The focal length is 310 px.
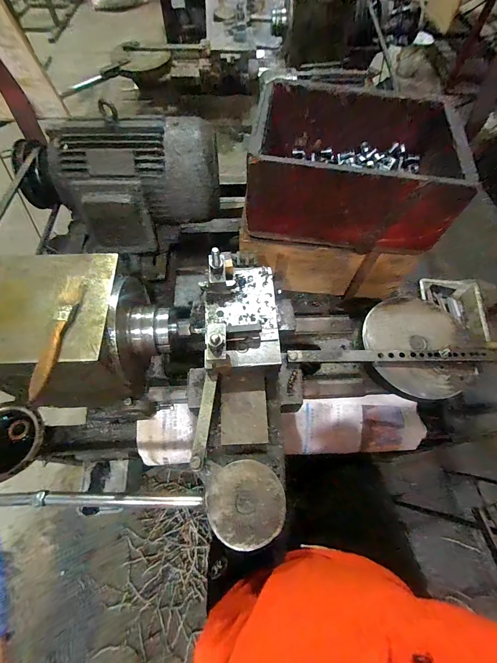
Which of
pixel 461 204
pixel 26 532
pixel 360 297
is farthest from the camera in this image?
pixel 26 532

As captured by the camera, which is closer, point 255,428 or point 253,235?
point 255,428

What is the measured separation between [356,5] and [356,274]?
2.818ft

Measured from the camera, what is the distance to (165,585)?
105.9 centimetres

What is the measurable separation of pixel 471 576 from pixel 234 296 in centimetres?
135.8

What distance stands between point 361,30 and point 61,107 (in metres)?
0.887

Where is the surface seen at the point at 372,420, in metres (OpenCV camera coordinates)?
(0.240, 0.171, 0.596)

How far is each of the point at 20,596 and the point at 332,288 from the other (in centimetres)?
142.1

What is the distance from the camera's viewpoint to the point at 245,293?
0.504 metres

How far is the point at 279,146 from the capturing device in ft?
2.055

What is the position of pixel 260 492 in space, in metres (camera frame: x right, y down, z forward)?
(0.015, 0.206, 0.395)

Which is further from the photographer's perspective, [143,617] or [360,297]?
[143,617]

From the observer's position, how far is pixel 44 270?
39.4 cm

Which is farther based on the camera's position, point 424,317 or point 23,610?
point 23,610

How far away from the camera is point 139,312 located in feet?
1.384

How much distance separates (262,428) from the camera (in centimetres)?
44.5

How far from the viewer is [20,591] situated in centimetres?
105.0

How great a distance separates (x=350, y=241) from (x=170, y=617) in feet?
4.236

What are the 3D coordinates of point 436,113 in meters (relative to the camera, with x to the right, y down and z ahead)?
(0.346, -0.402, 0.568)

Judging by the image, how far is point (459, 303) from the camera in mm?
726

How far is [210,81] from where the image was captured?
948mm

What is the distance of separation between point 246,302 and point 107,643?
121.8 centimetres

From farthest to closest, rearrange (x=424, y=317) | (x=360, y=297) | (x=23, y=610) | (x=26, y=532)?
1. (x=26, y=532)
2. (x=23, y=610)
3. (x=360, y=297)
4. (x=424, y=317)
